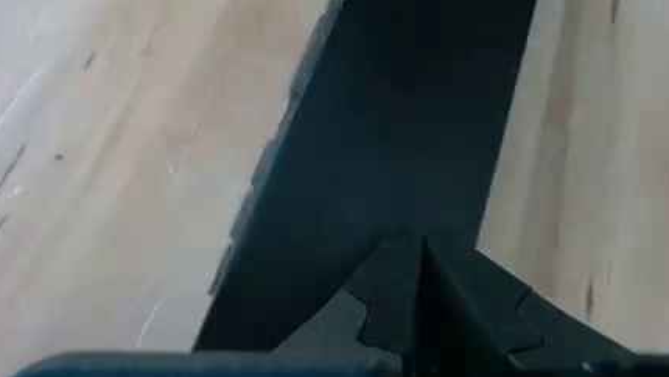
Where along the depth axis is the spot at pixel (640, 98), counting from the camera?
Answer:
8.9 in.
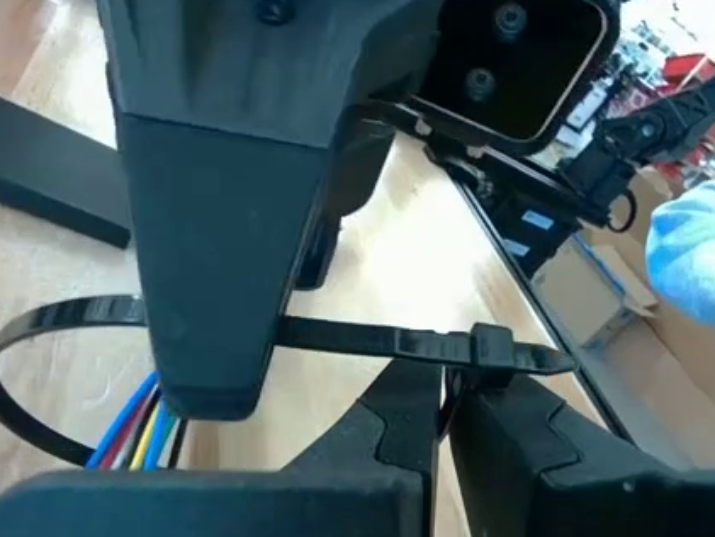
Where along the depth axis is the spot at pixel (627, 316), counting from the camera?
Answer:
82.6 in.
